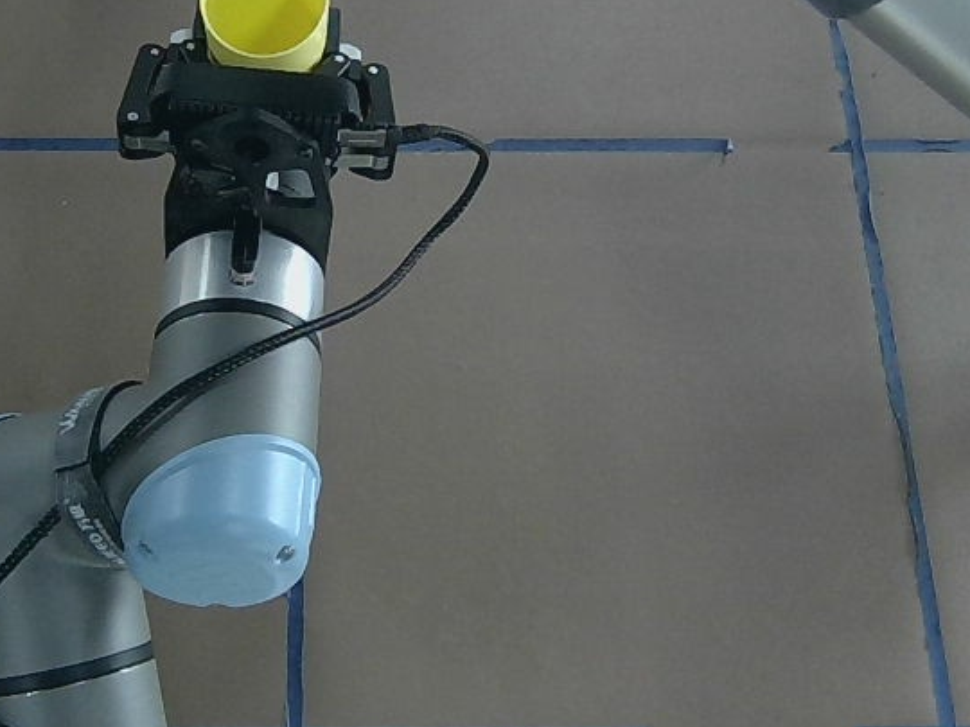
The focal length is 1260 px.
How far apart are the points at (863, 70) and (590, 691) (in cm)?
49.5
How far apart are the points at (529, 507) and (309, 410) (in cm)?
32.1
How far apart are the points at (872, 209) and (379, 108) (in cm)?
43.4
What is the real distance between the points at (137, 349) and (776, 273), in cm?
44.1
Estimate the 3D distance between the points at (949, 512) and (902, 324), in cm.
12.9
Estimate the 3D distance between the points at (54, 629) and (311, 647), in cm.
28.1
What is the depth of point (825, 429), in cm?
82.6
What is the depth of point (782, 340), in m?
0.852
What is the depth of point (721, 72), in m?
0.925
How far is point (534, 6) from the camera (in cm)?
94.0
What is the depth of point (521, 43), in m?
0.929
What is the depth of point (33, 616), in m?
0.529
